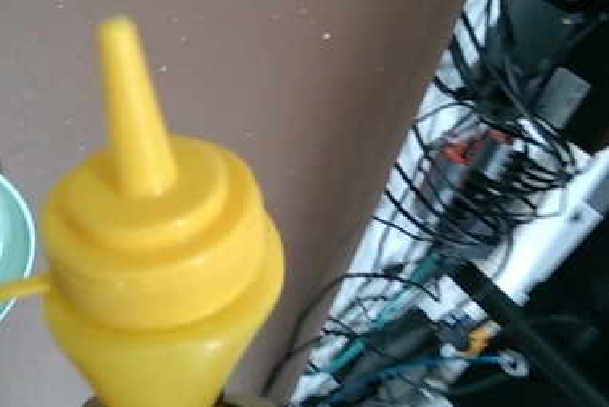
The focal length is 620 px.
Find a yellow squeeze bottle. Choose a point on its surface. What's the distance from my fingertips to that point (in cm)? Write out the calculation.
Where the fingertips would meet: at (193, 369), depth ≈ 16.4 cm
Yellow squeeze bottle: at (163, 248), depth ≈ 9.5 cm
Forward = object depth - fingertip depth = 9.5 - 16.4 = -6.9 cm
Right of the fingertips ≈ 0.0 cm
Down from the fingertips ≈ -4.4 cm
Straight-line distance = √(forward² + right² + down²) = √((-6.9)² + 0.0² + (-4.4)²) = 8.2 cm
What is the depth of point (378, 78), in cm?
49.6
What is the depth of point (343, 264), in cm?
70.4
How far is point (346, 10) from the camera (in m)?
0.419
